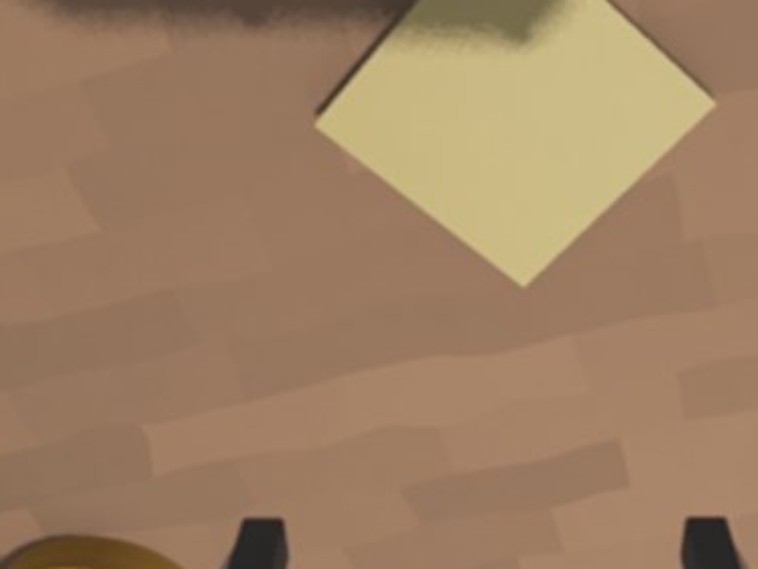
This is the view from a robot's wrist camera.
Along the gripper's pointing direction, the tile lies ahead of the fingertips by 16.3 cm.
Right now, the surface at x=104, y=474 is 26.9 cm from the gripper tips.
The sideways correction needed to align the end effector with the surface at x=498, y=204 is 0.4 cm to the right.
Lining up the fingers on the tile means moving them 0.9 cm to the right and 0.8 cm up.
